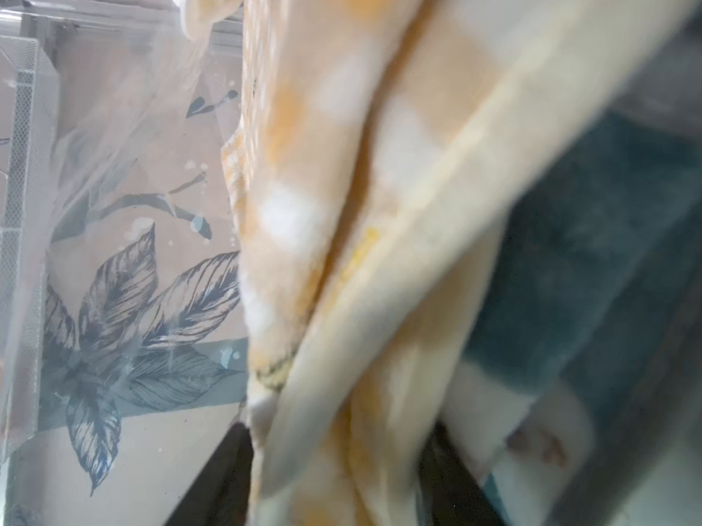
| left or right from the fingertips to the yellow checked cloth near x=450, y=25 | right |
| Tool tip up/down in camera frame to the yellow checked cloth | up |
